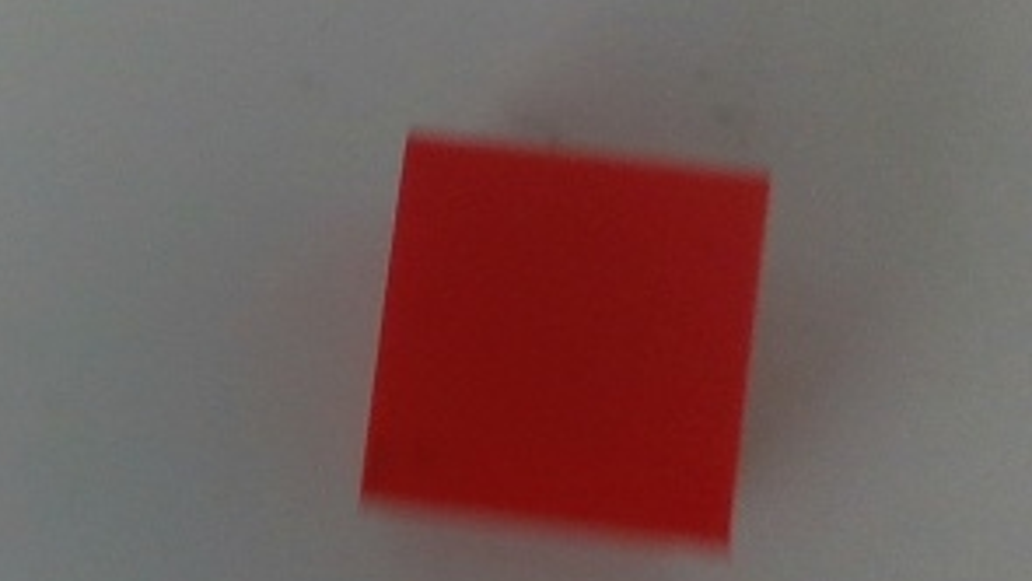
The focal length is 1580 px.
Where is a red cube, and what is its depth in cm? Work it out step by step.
Location: (578, 260)
Opposite edges: (544, 519), (589, 154)
Size in the image = √((589 − 544)² + (519 − 154)²) = 368 px
True size ≈ 4.8 cm
Distance = focal length × true size / size in the image = 1580 × 4.8 / 368 = 20.6 cm
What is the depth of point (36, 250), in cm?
26.7
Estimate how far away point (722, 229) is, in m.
0.20
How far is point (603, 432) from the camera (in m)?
0.21
